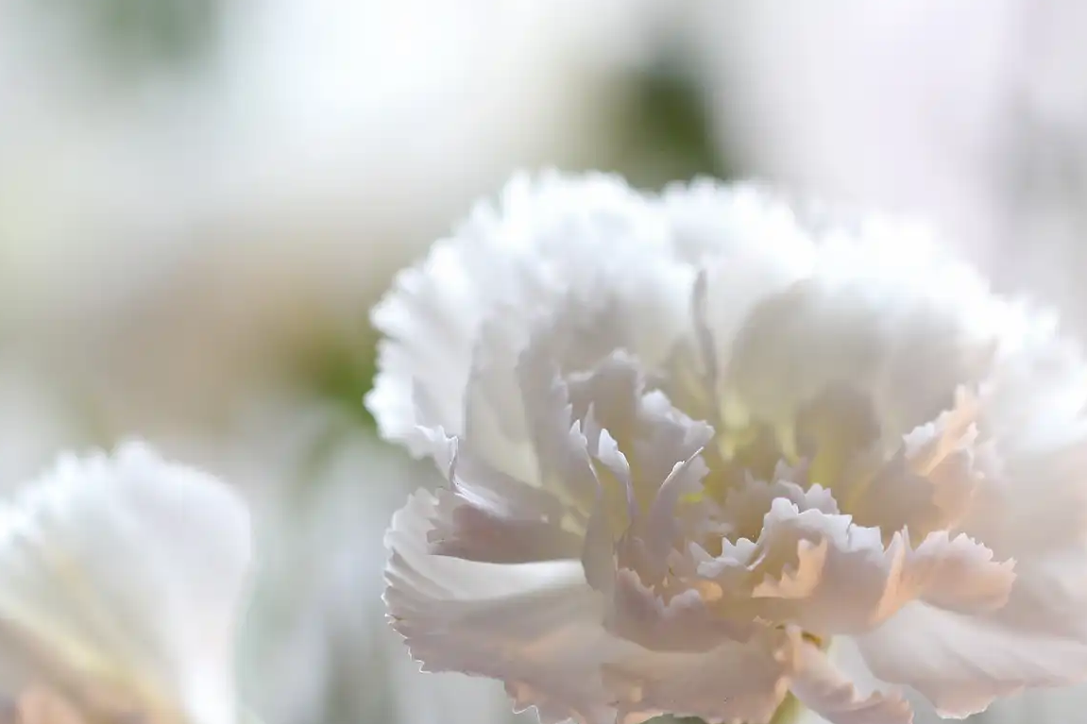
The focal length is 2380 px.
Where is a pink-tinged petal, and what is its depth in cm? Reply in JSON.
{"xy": [557, 639], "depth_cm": 13.3}
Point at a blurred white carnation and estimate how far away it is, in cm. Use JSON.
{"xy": [744, 463], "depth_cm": 14.4}
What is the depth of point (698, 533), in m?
0.132
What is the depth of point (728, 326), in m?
0.142
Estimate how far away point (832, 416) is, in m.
0.140
